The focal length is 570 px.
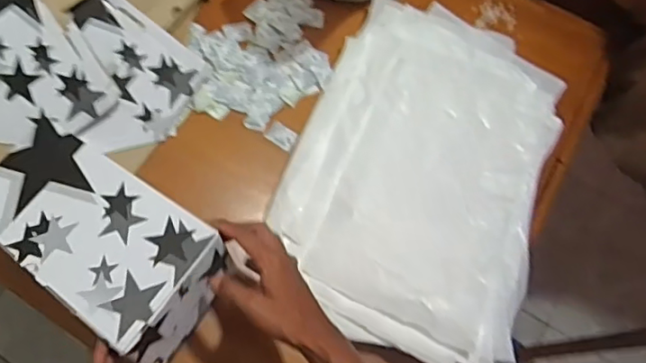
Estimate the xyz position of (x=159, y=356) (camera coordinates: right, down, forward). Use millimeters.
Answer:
(-169, 178, 573)

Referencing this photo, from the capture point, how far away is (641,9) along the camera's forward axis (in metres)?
0.850

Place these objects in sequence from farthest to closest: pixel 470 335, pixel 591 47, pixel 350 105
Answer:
pixel 591 47 → pixel 350 105 → pixel 470 335

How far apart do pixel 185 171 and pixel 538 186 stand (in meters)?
0.464

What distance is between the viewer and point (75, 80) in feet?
2.230

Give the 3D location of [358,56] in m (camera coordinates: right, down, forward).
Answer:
(0.044, -0.177, 0.812)

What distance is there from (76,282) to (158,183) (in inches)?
9.47

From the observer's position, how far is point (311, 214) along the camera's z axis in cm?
72.6

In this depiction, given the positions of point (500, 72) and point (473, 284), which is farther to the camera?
point (500, 72)

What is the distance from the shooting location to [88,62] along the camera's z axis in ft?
2.230

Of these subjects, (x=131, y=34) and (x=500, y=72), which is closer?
(x=131, y=34)

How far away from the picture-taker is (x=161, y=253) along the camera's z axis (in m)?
0.553

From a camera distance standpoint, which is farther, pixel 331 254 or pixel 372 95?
pixel 372 95

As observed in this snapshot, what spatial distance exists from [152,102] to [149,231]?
244 millimetres

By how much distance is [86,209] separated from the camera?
57.9 cm

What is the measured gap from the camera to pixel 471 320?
0.723 metres

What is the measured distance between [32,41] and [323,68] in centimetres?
40.1

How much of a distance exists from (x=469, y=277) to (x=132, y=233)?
414mm

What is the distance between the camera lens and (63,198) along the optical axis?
0.586 metres

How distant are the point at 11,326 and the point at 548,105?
1.195 m

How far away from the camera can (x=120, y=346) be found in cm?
51.0

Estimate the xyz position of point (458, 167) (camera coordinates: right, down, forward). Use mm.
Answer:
(170, -20, 802)

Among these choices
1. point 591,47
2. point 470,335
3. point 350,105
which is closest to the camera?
point 470,335
